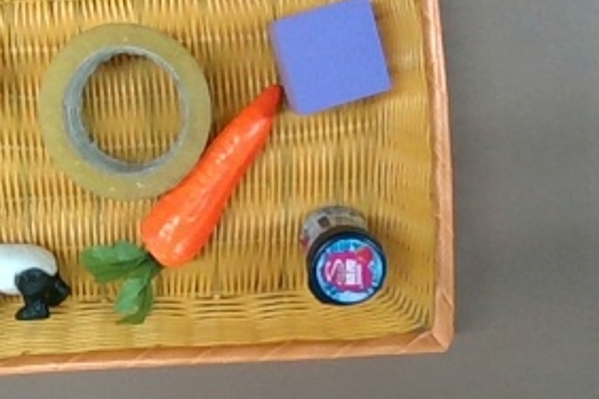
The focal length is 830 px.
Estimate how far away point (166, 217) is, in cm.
54.3
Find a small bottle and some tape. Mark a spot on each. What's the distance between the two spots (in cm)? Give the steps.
Small bottle: at (345, 257), depth ≈ 50.1 cm
Tape: at (122, 181), depth ≈ 52.9 cm
Difference in the image plane ≈ 14.7 cm
Depth difference = 52.9 - 50.1 = 2.8 cm
Straight-line distance = √(difference in the image plane² + depth difference²) = √(14.7² + 2.8²) = 15.0 cm
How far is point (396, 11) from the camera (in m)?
0.529
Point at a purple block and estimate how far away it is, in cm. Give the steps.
Pixel: (330, 54)
Opposite edges: (278, 70), (379, 42)
Size in the image = √((379 - 278)² + (70 - 42)²) = 105 px
Actual size ≈ 6.4 cm
Depth = focal length · actual size / size in the image = 830 · 6.4 / 105 = 50.6 cm
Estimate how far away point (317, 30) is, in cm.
50.4
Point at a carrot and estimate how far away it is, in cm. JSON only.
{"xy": [179, 226], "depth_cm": 54.3}
